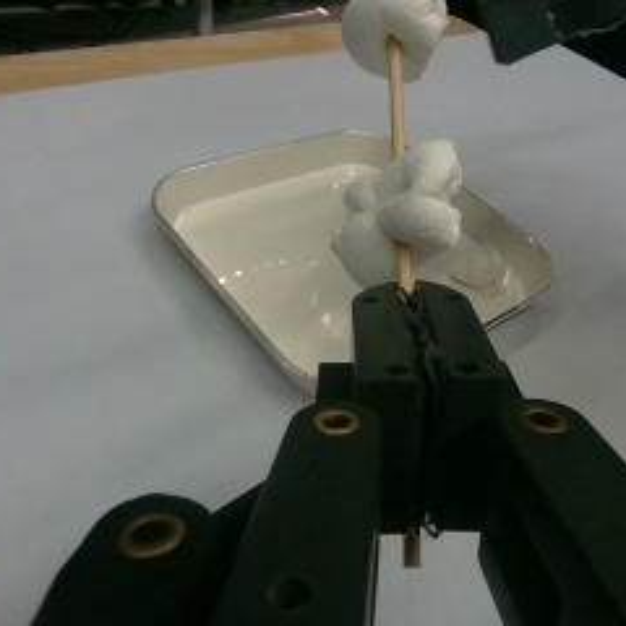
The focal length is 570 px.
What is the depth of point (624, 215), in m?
0.352
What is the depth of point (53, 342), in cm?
21.2
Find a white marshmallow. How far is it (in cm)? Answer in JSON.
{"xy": [418, 217], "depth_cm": 11.5}
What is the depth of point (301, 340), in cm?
23.1
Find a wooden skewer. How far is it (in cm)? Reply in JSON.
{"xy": [402, 254], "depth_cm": 12.2}
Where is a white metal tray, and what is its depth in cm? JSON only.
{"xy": [249, 207], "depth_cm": 28.7}
